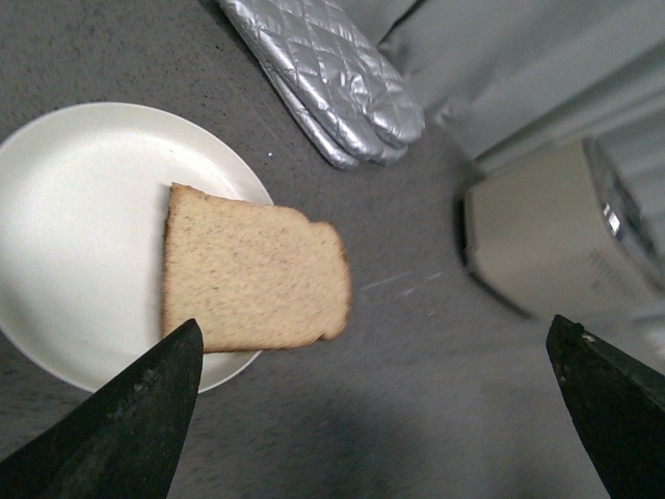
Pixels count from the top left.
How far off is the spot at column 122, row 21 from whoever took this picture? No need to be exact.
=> 12 inches
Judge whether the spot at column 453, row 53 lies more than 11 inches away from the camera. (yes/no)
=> yes
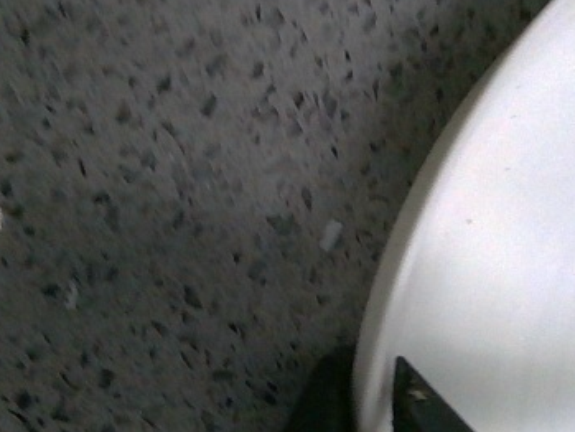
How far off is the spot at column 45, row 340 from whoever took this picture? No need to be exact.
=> 3 inches
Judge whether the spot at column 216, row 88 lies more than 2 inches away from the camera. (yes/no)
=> yes
